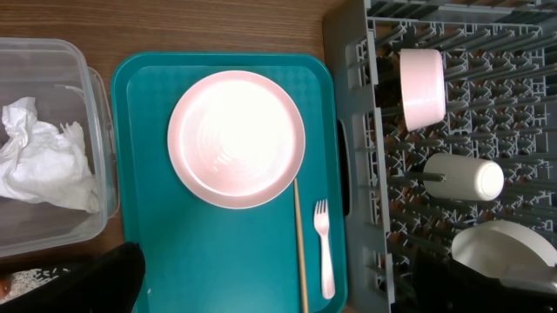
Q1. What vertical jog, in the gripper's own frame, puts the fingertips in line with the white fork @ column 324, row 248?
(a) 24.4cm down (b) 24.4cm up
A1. (a)

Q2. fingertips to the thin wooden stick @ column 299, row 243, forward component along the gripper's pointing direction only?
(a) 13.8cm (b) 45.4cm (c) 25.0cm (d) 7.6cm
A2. (c)

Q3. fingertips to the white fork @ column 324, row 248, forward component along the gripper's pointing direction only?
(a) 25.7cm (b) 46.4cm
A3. (a)

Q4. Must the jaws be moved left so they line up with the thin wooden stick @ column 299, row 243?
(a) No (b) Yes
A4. (a)

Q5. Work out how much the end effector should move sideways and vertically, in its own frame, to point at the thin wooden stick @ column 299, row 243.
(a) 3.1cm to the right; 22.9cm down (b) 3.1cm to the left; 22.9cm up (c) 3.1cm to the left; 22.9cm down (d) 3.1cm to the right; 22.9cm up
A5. (a)

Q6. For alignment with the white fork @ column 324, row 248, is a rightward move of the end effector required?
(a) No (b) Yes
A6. (b)

